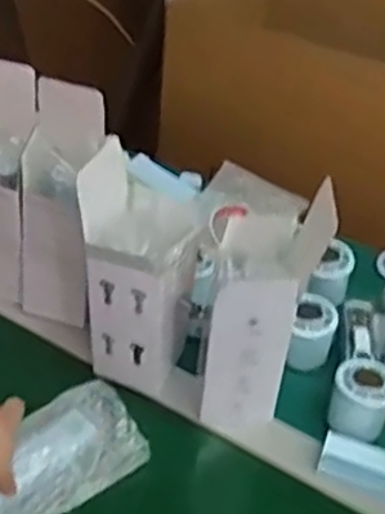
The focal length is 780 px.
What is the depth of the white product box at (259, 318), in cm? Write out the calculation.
Edges: (327, 175), (240, 429)
Actual span ≈ 24.0 cm
Span in the image = sqrt((327 - 240)^2 + (429 - 175)^2) = 268 px
Depth = focal length * actual span / span in the image = 780 * 24.0 / 268 = 69.9 cm
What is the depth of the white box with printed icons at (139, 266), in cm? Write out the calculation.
Edges: (119, 141), (141, 392)
Actual span ≈ 23.4 cm
Span in the image = sqrt((141 - 119)^2 + (392 - 141)^2) = 252 px
Depth = focal length * actual span / span in the image = 780 * 23.4 / 252 = 72.4 cm
